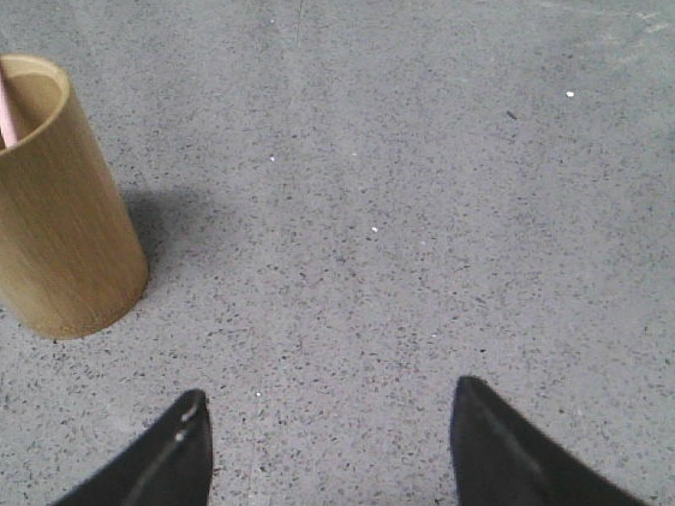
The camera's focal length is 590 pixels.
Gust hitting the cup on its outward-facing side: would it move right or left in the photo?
Right.
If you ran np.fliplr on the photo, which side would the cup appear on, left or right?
Right.
